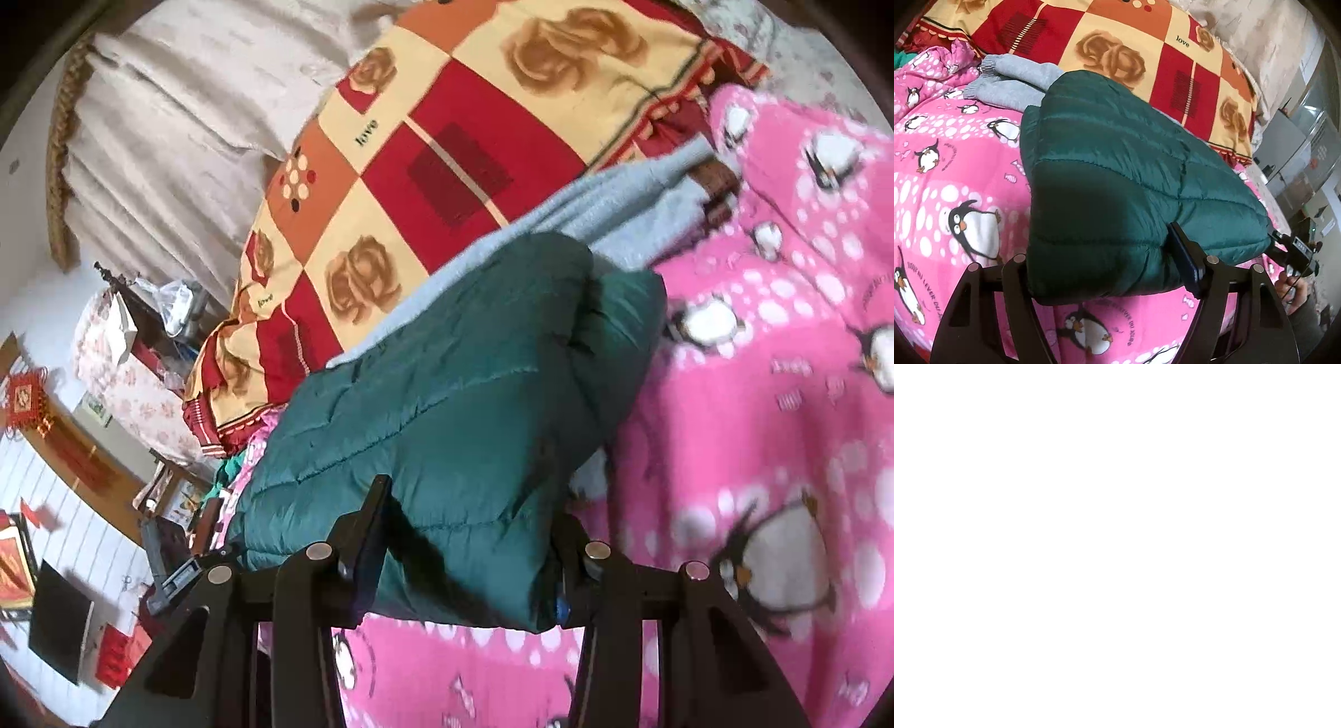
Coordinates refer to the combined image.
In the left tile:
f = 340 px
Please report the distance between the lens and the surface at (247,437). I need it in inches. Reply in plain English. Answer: Seen from the camera, the surface at (247,437) lies at a depth of 28.7 inches.
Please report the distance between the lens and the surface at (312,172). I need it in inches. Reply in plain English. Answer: Seen from the camera, the surface at (312,172) lies at a depth of 20.5 inches.
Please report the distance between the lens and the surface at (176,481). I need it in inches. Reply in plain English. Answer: Seen from the camera, the surface at (176,481) lies at a depth of 49.7 inches.
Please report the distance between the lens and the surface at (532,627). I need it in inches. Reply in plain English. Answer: Seen from the camera, the surface at (532,627) lies at a depth of 3.0 inches.
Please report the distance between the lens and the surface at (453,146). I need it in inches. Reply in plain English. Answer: Seen from the camera, the surface at (453,146) lies at a depth of 14.7 inches.
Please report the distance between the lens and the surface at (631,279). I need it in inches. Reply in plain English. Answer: Seen from the camera, the surface at (631,279) lies at a depth of 5.9 inches.
